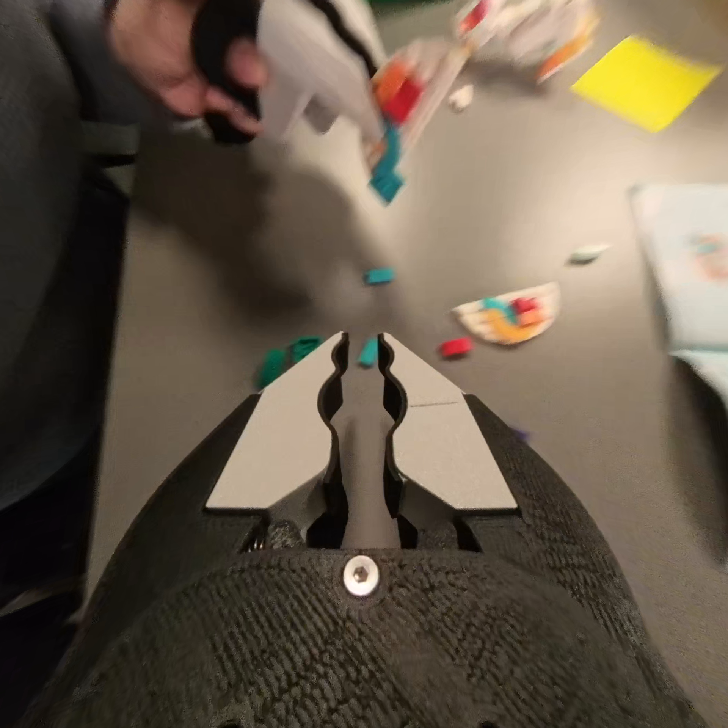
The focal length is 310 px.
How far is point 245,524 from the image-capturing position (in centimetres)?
6.2

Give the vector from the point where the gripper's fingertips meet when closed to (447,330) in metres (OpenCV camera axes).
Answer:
(0.053, -0.008, 0.039)

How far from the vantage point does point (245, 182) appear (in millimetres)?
232

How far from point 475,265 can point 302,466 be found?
184 mm

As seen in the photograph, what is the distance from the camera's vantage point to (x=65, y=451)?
23.6 cm

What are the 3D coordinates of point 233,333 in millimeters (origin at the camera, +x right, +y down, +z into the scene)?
(-84, -20, 196)

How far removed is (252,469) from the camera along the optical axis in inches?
2.84

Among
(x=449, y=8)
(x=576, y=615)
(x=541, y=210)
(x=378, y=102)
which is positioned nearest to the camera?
(x=576, y=615)

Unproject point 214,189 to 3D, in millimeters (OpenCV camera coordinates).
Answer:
(-113, -132, 231)

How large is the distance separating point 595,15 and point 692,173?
7.41 inches

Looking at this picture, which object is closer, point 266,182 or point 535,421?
point 535,421

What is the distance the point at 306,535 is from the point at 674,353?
236mm

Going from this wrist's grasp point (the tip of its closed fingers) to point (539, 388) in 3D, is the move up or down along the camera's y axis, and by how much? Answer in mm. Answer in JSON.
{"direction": "down", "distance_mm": 28}

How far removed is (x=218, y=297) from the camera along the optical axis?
204mm

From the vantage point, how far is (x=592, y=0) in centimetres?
28.2

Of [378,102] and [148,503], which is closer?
[148,503]

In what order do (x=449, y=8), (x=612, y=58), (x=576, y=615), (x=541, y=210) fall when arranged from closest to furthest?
1. (x=576, y=615)
2. (x=541, y=210)
3. (x=612, y=58)
4. (x=449, y=8)

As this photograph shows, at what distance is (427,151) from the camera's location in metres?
0.24

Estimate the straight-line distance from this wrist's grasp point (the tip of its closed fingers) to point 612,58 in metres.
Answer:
0.34

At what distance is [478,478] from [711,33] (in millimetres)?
458

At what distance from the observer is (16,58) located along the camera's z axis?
0.16 meters

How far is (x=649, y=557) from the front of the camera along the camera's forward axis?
0.15 meters

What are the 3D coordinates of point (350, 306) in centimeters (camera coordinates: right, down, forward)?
(-0.9, -3.7, 19.9)

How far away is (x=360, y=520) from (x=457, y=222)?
0.663ft

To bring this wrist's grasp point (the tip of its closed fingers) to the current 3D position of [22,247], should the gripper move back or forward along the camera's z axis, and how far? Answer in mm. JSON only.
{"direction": "forward", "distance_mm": 21}

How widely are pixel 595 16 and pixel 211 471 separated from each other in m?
0.47

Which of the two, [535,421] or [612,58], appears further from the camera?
[612,58]
